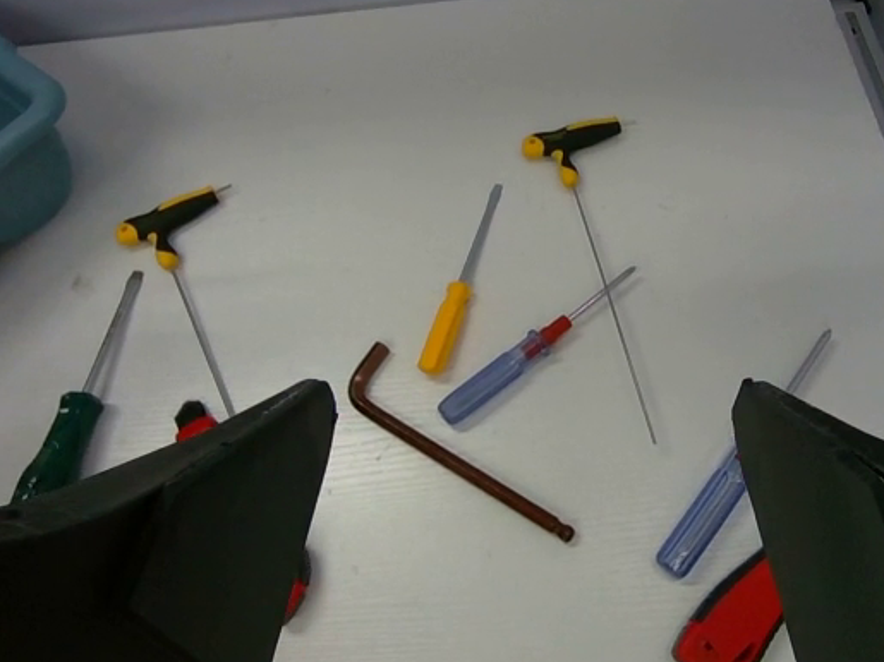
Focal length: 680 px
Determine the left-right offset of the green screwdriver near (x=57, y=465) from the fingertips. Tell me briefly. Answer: Maybe 29.2 cm to the left.
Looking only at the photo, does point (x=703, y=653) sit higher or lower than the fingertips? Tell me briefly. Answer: Point (x=703, y=653) is lower in the photo.
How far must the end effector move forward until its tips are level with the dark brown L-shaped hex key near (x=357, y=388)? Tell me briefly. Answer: Around 16.3 cm to go.
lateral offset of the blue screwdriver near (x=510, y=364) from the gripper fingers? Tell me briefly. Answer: From here, 1.3 cm to the left.
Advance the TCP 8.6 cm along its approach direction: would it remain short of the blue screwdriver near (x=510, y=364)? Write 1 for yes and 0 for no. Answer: 1
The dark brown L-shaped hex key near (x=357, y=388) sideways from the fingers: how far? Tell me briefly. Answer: My estimate is 11.3 cm to the left.
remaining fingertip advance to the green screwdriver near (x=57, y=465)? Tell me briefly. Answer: About 11.0 cm.
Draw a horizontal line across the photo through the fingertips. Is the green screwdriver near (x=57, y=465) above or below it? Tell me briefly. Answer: The green screwdriver near (x=57, y=465) appears below the fingertips in the photo.
